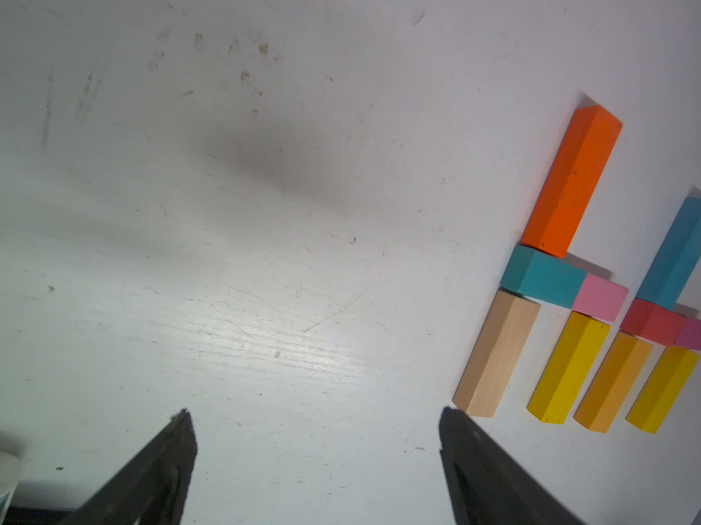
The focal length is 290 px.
Question: Please determine how far apart the spot at x=510, y=223 and the spot at x=103, y=416 are.
Options: 110.3 cm | 53.7 cm | 12.7 cm | 26.2 cm
Answer: 26.2 cm

Question: How far does the spot at x=161, y=107 lie from the point of view of this shot?
Options: 11.9 cm | 4.2 cm | 7.1 cm
Answer: 11.9 cm

Question: Estimate, in the real 3D scene, the distance from the spot at x=414, y=375 to the spot at x=161, y=107.
Options: 20.7 cm | 33.4 cm
Answer: 20.7 cm

Question: what depth is the spot at x=426, y=311 at
Options: 59.5 cm | 34.5 cm | 20.0 cm | 11.6 cm
Answer: 20.0 cm

Question: What's the z-distance of the spot at x=103, y=416 from the camera?
Options: 28.2 cm | 14.1 cm | 7.1 cm | 3.5 cm
Answer: 14.1 cm

